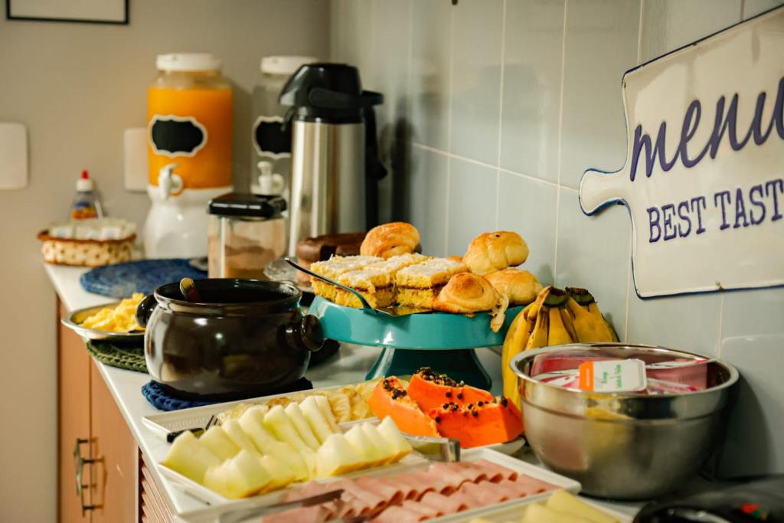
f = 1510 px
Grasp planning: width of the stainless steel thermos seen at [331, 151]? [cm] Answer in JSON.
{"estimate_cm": 14.6}

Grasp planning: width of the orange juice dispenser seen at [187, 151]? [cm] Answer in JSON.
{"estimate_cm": 16.4}

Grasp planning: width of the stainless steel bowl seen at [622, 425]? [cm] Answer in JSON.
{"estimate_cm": 21.2}

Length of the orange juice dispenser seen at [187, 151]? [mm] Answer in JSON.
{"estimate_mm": 402}

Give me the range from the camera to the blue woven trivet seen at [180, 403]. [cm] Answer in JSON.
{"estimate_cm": 192.5}

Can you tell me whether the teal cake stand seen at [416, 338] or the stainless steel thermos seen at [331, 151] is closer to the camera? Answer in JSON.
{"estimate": "teal cake stand"}

